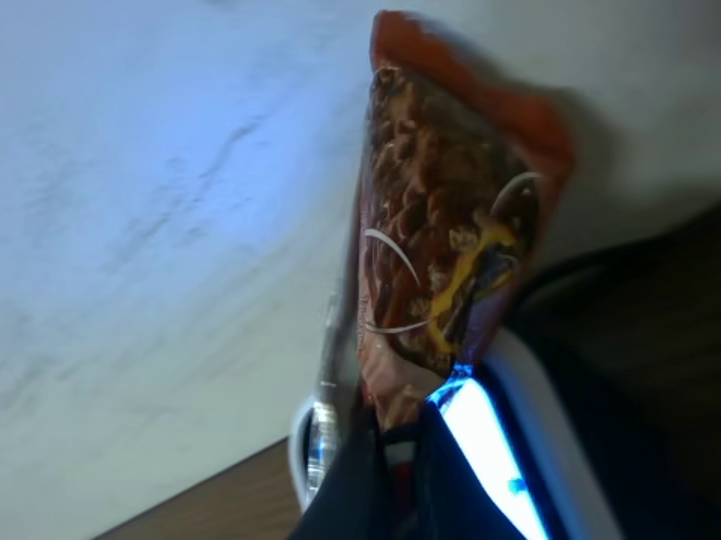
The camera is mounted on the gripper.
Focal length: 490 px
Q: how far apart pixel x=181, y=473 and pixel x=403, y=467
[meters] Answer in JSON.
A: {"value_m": 0.286}
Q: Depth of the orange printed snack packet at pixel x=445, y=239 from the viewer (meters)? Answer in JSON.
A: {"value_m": 0.082}
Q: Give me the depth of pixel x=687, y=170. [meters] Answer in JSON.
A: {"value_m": 0.139}
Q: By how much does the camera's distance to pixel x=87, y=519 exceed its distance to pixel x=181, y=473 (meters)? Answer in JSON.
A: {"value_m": 0.064}
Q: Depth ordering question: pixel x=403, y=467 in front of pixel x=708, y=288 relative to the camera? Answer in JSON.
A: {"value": true}
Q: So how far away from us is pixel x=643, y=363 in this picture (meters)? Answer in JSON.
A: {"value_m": 0.165}
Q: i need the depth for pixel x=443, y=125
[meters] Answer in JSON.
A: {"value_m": 0.085}
